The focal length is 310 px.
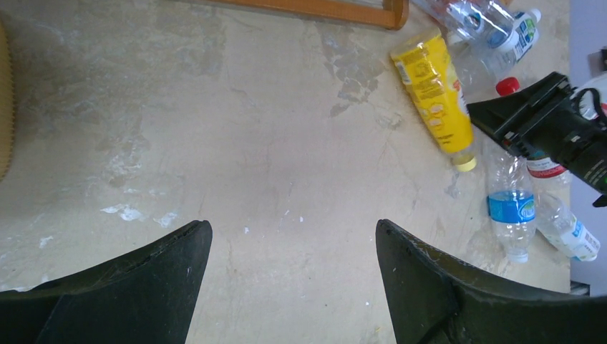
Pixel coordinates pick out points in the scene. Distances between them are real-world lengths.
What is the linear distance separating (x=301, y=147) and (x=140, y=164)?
7.24 inches

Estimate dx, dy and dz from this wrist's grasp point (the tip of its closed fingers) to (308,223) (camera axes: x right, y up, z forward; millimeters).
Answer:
(9, -38, 252)

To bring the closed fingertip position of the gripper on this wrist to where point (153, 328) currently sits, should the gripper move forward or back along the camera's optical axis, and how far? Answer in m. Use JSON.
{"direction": "back", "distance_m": 0.056}

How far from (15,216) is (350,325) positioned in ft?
1.315

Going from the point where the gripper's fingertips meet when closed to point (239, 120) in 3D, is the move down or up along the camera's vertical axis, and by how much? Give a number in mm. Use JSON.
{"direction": "up", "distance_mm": 88}

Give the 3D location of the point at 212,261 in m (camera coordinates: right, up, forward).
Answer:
(-0.109, -0.098, 0.353)

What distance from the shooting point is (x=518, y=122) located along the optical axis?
0.404 m

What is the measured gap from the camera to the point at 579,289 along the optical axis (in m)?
0.675

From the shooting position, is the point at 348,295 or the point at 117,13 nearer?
the point at 117,13

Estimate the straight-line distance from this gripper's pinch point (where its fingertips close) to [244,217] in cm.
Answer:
22.9

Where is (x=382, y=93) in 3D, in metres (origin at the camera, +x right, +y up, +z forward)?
(0.108, 0.117, 0.443)

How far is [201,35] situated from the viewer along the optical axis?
340mm

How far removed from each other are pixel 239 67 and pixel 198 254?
0.917 ft

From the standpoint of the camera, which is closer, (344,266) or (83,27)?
(83,27)

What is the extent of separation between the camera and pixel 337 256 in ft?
1.376

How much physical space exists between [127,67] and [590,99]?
1.790ft

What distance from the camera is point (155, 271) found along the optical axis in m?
0.093

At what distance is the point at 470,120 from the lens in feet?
1.484

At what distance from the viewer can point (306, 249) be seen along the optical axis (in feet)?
1.313

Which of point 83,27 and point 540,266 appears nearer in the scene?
point 83,27

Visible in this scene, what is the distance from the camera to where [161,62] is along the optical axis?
0.325 m

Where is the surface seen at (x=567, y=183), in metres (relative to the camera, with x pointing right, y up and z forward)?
(0.466, -0.014, 0.546)

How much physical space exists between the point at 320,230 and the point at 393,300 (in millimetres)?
290

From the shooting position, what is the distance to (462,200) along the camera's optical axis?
0.516 metres

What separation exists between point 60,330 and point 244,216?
310 mm

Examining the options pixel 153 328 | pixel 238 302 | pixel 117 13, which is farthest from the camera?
pixel 238 302

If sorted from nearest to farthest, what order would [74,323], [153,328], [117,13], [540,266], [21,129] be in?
[74,323] < [153,328] < [21,129] < [117,13] < [540,266]
